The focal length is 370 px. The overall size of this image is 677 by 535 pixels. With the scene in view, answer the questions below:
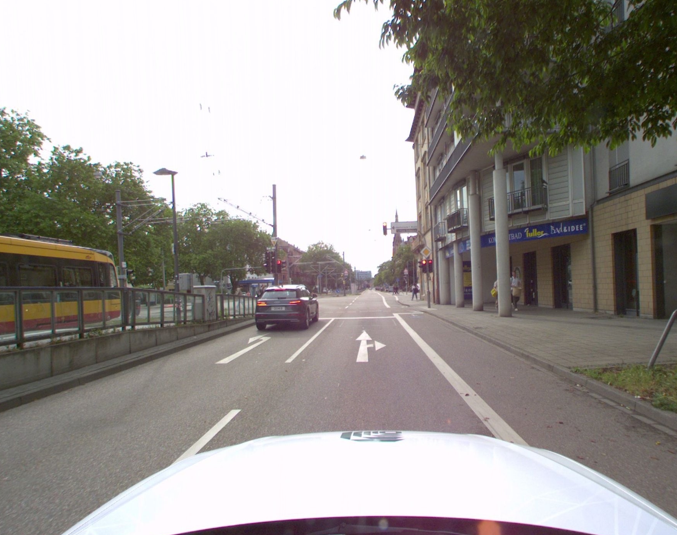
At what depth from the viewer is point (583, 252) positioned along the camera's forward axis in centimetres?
1489

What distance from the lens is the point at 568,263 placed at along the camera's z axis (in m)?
16.8

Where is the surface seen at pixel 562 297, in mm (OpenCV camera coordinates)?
(10945, 1462, 17388)

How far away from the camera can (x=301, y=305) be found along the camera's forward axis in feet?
44.1

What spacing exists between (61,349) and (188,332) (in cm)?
444

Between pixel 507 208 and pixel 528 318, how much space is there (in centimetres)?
441

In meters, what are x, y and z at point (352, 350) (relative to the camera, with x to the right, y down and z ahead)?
(0.37, 2.00, 8.97)

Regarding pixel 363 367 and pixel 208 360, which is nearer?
pixel 363 367

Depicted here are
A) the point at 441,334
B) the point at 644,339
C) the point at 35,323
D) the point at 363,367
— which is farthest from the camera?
the point at 35,323

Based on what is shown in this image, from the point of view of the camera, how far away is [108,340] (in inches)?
307

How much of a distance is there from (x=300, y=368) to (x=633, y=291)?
12.9 m

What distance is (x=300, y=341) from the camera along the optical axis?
1063 centimetres

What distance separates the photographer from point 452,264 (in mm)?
25666

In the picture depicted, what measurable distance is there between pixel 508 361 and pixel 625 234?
9812 mm

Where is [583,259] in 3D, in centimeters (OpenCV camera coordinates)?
(1023, -34, 1489)

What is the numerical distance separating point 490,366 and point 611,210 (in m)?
10.3

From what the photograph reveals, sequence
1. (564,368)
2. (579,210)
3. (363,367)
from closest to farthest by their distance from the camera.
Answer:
(564,368), (363,367), (579,210)

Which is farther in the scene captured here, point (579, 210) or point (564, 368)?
point (579, 210)

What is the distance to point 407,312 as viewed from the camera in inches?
792

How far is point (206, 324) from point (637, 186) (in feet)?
48.5

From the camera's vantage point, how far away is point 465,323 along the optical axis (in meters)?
12.9

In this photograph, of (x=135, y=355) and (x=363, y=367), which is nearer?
(x=363, y=367)

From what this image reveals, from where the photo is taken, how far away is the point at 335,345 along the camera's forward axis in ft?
31.8
